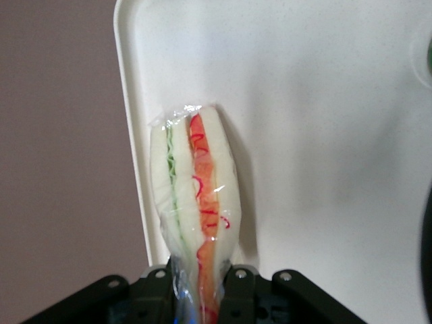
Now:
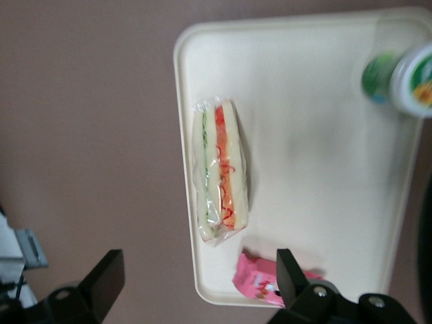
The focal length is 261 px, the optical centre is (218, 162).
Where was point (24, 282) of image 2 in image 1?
out of view
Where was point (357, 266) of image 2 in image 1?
out of view
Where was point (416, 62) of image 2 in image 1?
out of view
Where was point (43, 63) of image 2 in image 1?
out of view
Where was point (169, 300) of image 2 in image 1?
out of view
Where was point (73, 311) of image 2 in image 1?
on the gripper
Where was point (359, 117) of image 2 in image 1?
[422, 118]
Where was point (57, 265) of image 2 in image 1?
out of view
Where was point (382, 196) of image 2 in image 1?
out of view
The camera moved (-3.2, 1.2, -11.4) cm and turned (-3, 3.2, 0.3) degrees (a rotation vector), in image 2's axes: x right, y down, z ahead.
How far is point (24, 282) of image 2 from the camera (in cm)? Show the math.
Same point in image 1: out of view, so can't triangulate
Depth by eye ~ 43.2 cm
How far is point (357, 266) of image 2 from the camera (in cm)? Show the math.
Same point in image 1: out of view, so can't triangulate
Depth by eye ~ 35.2 cm
